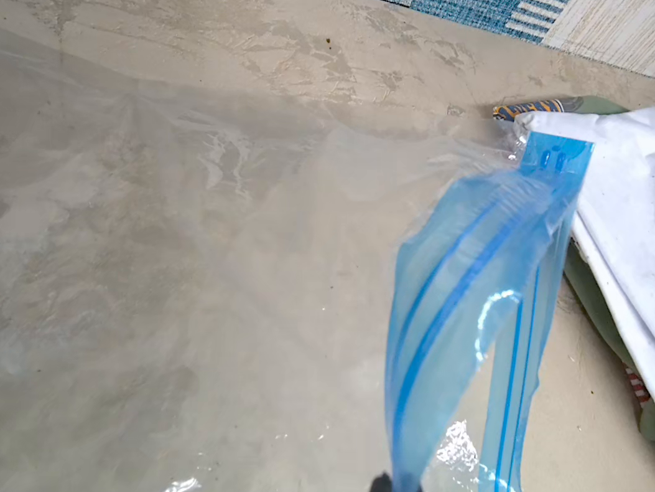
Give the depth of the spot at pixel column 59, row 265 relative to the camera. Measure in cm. The camera is 26.1 centimeters from the spot at pixel column 59, row 265.
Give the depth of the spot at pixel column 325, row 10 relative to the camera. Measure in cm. The camera is 42.8 centimeters from the spot at pixel column 325, row 10.
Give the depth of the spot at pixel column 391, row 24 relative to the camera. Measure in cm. The camera is 44.9 centimeters from the spot at pixel column 391, row 24.
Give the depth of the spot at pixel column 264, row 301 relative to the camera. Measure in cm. The camera is 27.7 centimeters from the spot at pixel column 264, row 301.
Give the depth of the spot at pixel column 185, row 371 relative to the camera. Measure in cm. The camera is 24.9 centimeters from the spot at pixel column 185, row 371.
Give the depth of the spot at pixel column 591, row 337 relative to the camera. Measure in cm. The camera is 33.5 centimeters from the spot at pixel column 591, row 337.
